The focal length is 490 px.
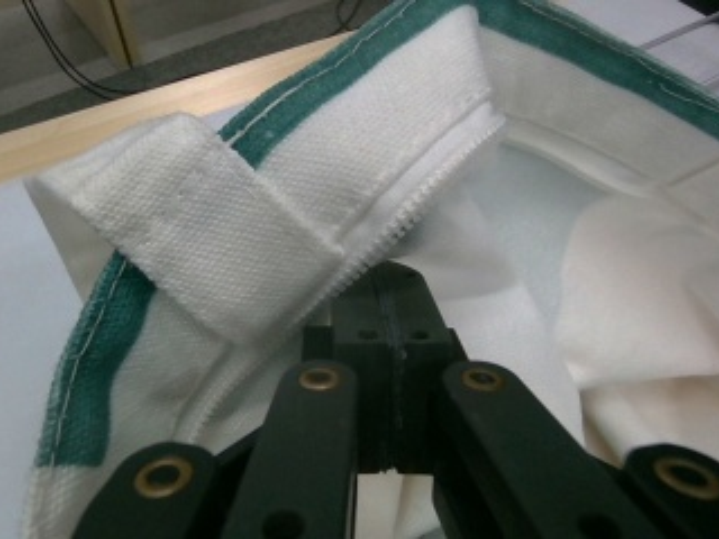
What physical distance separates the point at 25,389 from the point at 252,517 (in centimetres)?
22.7

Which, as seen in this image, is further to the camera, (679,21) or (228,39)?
(228,39)

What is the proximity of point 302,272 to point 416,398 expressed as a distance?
0.03 metres

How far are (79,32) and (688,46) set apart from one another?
5.139ft

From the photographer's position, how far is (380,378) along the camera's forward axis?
81mm

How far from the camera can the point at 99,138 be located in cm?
33.8

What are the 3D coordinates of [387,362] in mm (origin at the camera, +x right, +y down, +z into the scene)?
(5, 15, 81)

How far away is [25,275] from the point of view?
0.827 feet

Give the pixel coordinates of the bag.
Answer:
[378, 169]

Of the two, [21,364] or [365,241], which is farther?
[21,364]

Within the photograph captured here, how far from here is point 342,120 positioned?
0.09 metres

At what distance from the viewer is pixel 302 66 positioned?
40.4 centimetres

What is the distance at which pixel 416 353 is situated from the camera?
0.08m

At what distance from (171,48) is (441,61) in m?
1.56

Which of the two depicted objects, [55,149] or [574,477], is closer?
[574,477]

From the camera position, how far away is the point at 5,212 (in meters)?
0.27

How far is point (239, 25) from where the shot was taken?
151.0cm

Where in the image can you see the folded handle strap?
(196, 236)

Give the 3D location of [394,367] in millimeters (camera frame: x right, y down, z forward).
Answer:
(6, 16, 81)
